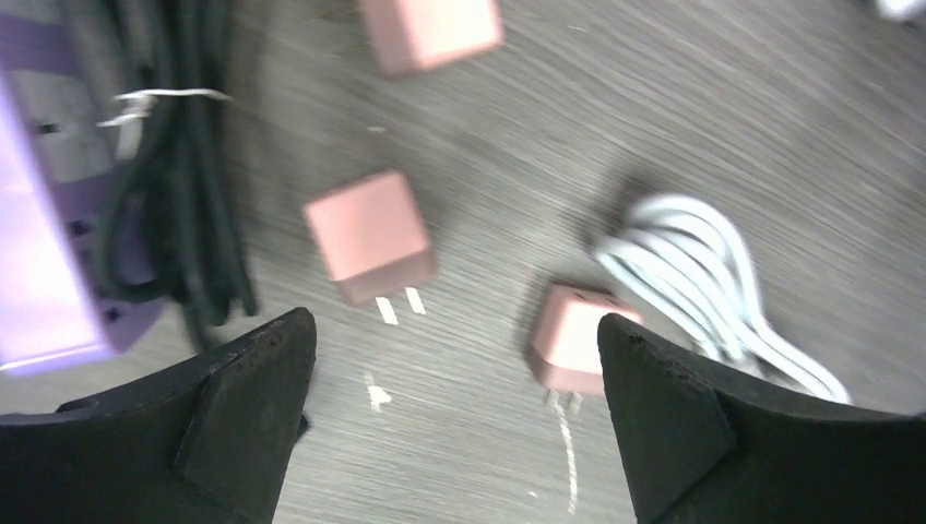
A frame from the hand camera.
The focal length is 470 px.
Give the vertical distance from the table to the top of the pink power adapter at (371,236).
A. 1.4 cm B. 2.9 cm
B
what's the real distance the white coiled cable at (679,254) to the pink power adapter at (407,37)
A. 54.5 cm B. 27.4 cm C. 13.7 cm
C
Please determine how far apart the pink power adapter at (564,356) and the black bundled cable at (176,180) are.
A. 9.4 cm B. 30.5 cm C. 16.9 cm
C
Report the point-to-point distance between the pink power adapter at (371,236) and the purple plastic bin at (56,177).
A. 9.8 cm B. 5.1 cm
A
